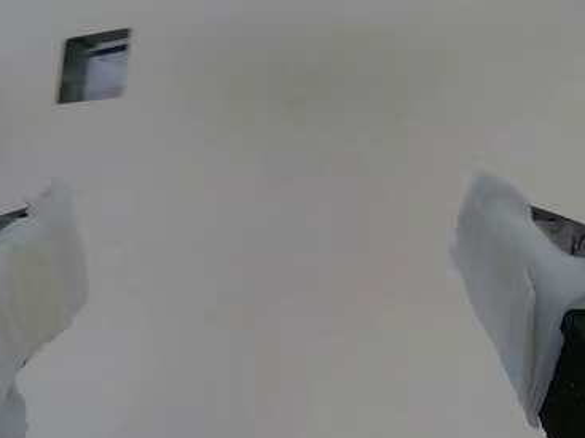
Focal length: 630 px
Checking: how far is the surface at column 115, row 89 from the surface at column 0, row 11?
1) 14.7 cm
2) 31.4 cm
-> 1
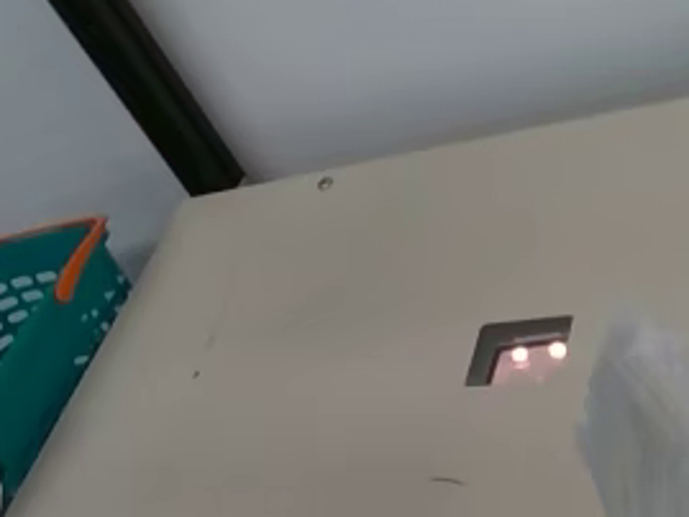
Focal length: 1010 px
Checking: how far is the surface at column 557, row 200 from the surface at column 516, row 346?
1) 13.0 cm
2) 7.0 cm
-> 1
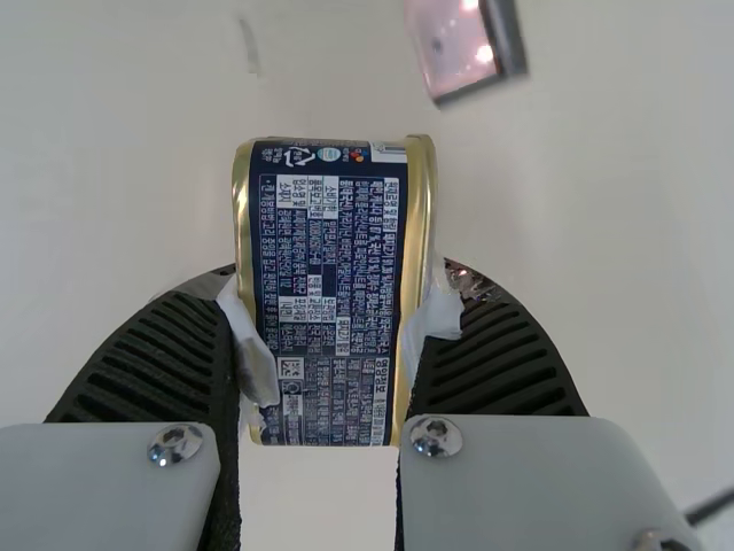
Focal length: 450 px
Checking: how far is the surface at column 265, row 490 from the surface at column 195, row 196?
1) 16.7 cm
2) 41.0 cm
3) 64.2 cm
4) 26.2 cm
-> 1
